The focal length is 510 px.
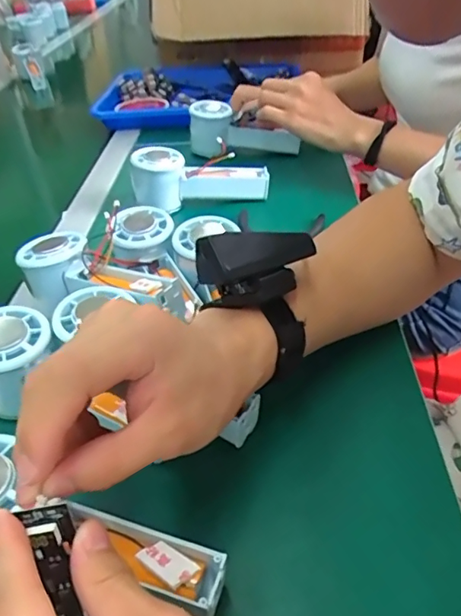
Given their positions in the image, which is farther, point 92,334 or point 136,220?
point 136,220

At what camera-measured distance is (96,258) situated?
0.405 m

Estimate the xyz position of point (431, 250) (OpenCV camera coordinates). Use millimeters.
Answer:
(152, -44, 386)

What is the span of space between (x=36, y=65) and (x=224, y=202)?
0.798m

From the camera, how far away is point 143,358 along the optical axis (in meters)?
0.217

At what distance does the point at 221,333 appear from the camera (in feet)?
0.928

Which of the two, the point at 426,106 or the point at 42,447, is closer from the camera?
the point at 42,447

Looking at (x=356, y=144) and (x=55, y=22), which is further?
(x=55, y=22)

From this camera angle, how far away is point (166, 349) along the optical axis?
22.4 centimetres

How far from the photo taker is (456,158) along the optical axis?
34.2 centimetres

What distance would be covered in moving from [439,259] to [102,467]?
297 millimetres

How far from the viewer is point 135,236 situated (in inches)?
16.92

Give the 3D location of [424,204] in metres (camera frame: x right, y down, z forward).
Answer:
(0.142, -0.075, 0.373)

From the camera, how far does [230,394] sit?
0.258 meters

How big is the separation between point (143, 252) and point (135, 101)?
541mm

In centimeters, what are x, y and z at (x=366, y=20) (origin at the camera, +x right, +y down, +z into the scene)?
(23.2, -49.1, 87.5)

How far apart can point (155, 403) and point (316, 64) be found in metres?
0.887

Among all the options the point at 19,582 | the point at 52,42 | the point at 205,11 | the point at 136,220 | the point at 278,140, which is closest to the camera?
the point at 19,582

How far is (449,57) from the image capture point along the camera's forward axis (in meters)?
0.564

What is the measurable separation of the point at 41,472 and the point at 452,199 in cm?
30.3

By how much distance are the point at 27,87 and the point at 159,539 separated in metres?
1.086

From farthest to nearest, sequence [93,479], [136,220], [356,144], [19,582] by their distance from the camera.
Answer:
1. [356,144]
2. [136,220]
3. [93,479]
4. [19,582]

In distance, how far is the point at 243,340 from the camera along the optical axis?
28.1 centimetres
